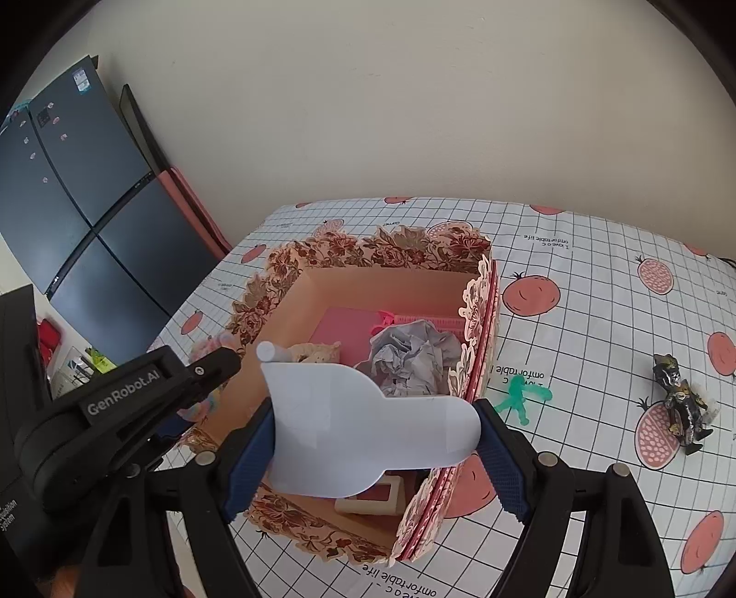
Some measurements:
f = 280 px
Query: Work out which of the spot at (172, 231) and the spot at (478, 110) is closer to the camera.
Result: spot at (478, 110)
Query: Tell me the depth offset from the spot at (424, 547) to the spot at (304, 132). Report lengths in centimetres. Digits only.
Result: 44.4
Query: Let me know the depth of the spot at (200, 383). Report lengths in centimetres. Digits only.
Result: 12.2
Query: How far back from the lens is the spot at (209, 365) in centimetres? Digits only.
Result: 13.4
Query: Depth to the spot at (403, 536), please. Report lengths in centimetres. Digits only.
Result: 10.1
